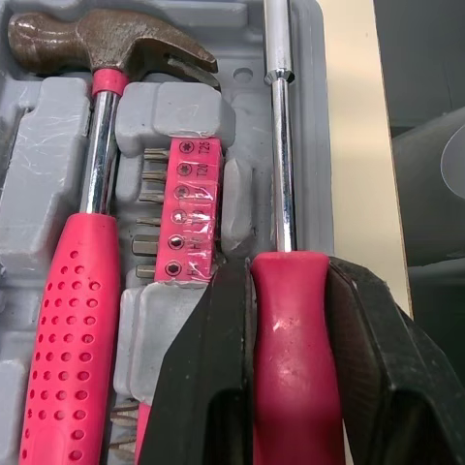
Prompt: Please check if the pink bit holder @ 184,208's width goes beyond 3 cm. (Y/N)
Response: N

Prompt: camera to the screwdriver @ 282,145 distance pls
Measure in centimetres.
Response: Approximately 11.1 cm.

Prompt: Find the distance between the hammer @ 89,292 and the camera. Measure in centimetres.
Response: About 10.3 cm from the camera.

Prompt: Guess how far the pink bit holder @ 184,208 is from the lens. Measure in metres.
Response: Close to 0.112 m.

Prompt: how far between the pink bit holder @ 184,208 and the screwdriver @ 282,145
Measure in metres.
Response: Best guess: 0.034 m.

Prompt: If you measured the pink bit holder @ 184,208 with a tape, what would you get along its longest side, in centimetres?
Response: 4.5 cm.

